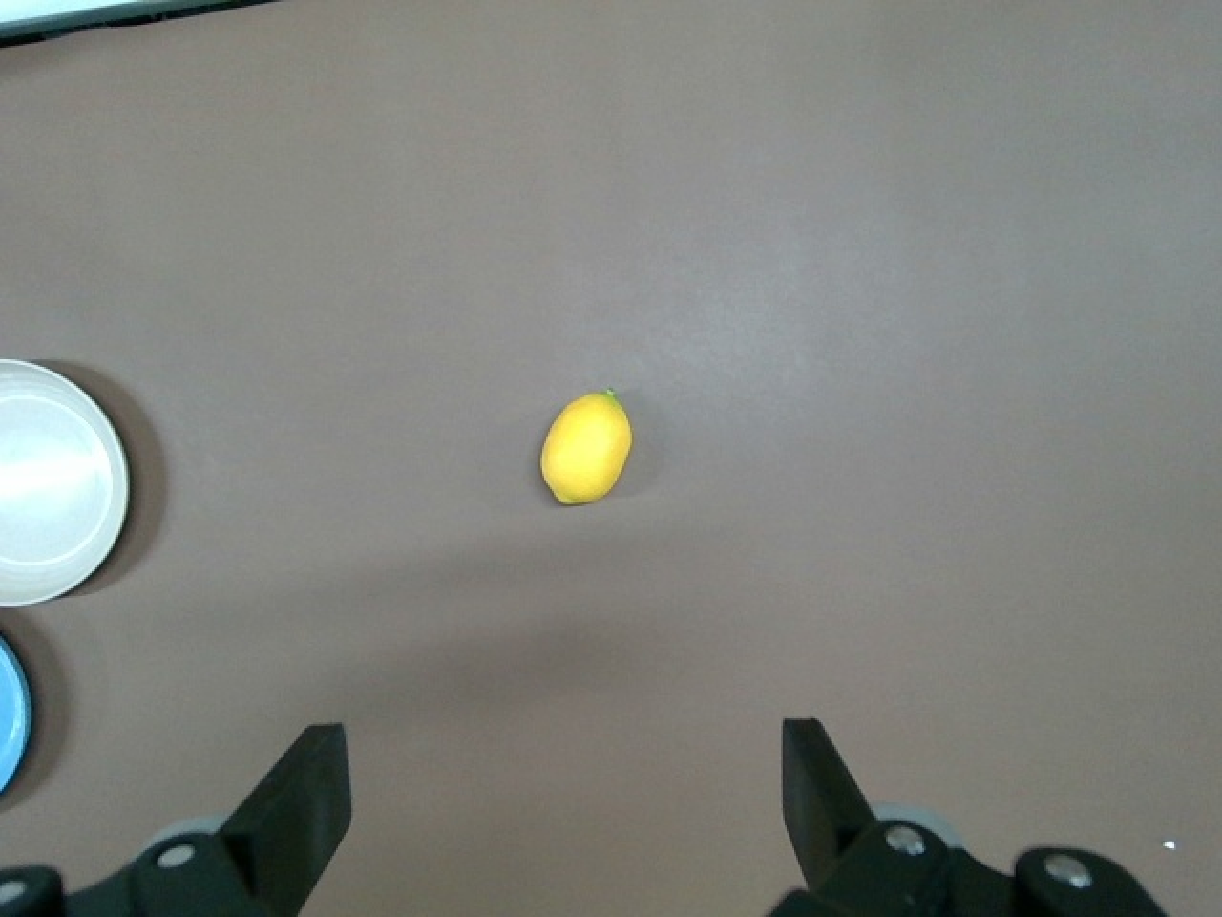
- What width must the gripper clear to close on the lemon?
a: 123 mm
b: 71 mm
c: 41 mm
d: 24 mm
- b
